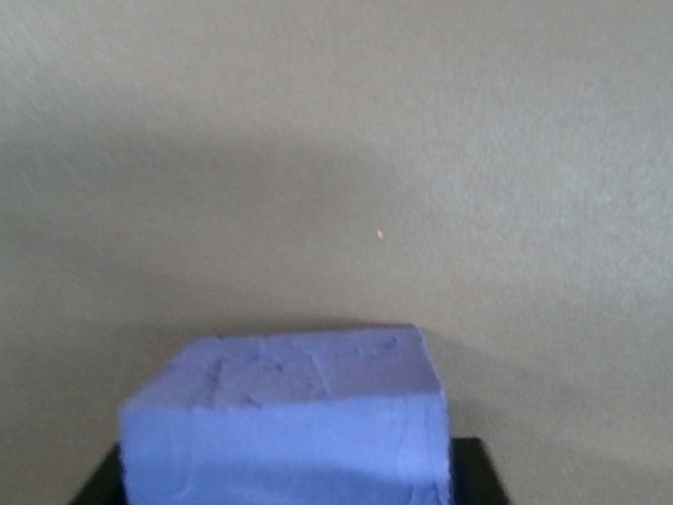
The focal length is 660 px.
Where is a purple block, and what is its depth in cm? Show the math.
Location: (284, 456)
Endpoints: (126, 486), (449, 474)
Size in pixels = sqrt((449 - 126)^2 + (486 - 474)^2) = 323 px
Actual size: about 5.9 cm
Depth = focal length * actual size / size in pixels = 660 * 5.9 / 323 = 12.1 cm
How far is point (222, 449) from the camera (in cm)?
12.0
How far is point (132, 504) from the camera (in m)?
0.121
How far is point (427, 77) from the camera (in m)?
0.178
